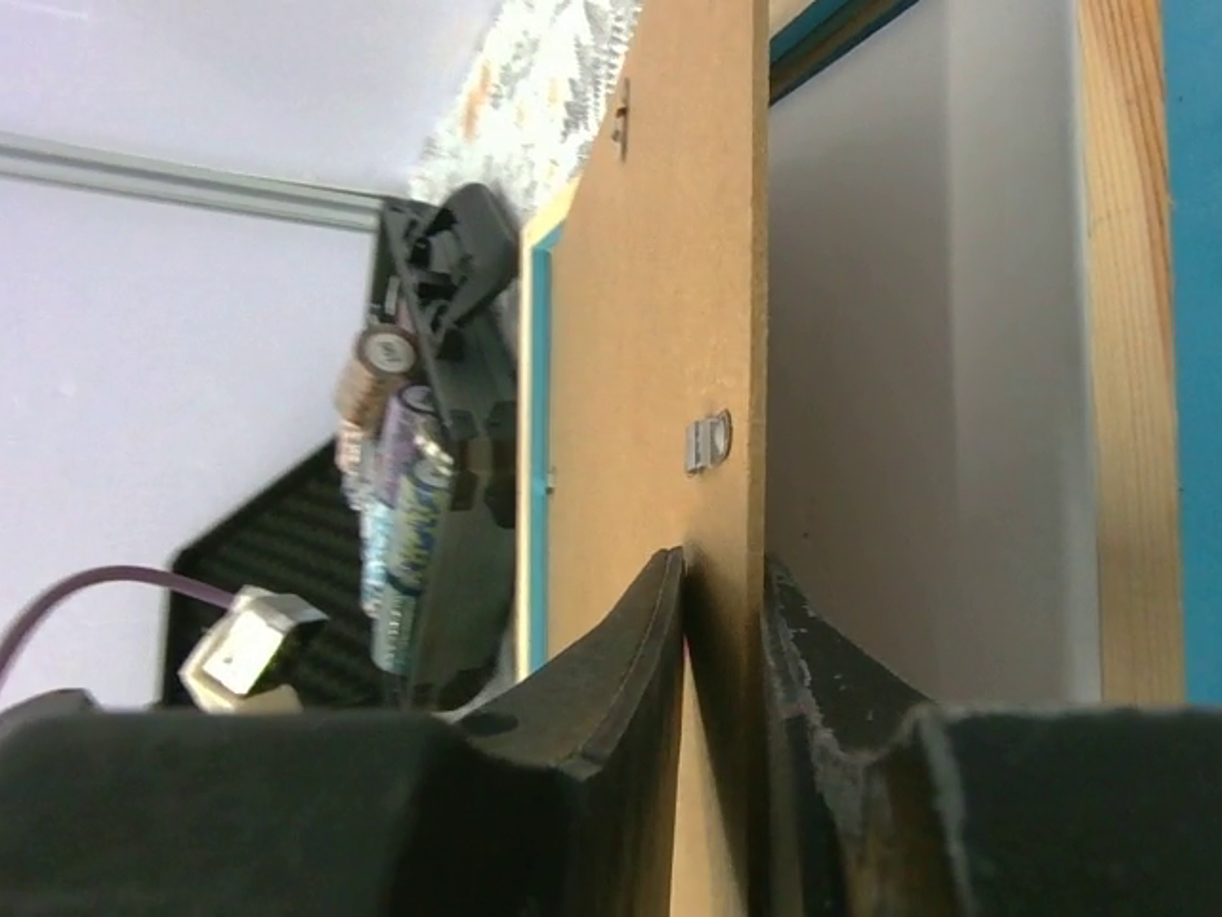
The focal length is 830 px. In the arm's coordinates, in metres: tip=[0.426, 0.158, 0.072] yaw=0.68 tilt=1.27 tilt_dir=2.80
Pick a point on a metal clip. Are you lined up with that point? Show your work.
Metal clip: pixel (711, 430)
Going straight down, the gripper lands at: (982, 561)
Offset right in the image ≈ 0.016 m (measured parallel to the ground, though from here the point appears left of the landing spot)
Offset up in the image ≈ 0.023 m
Image right, in the arm's axes = (cos(yaw), sin(yaw)) = (cos(0.68), sin(0.68)) = (0.778, 0.629)
Image up, in the arm's axes = (-sin(yaw), cos(yaw)) = (-0.629, 0.778)
Move = offset right × image right + offset up × image up = 0.016 × (0.778, 0.629) + 0.023 × (-0.629, 0.778) = (-0.002, 0.028) m
New position = tip + move = (0.426, 0.158) + (-0.002, 0.028) = (0.424, 0.186) m
Distance to move = √((-0.002)² + 0.028²) = 0.028 m
Lined up (within 0.02 m)? 0.028 ≥ 0.02, so no
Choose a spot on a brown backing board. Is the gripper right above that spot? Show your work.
Brown backing board: pixel (661, 253)
Going straight down, the gripper lands at: (982, 561)
Offset right in the image ≈ -0.021 m
Offset up in the image ≈ 0.065 m
Image right, in the arm's axes = (cos(yaw), sin(yaw)) = (cos(0.68), sin(0.68)) = (0.778, 0.629)
Image up, in the arm's axes = (-sin(yaw), cos(yaw)) = (-0.629, 0.778)
Move = offset right × image right + offset up × image up = -0.021 × (0.778, 0.629) + 0.065 × (-0.629, 0.778) = (-0.057, 0.037) m
New position = tip + move = (0.426, 0.158) + (-0.057, 0.037) = (0.369, 0.195) m
Distance to move = √((-0.057)² + 0.037²) = 0.068 m
Lined up (within 0.02 m)? 0.068 ≥ 0.02, so no
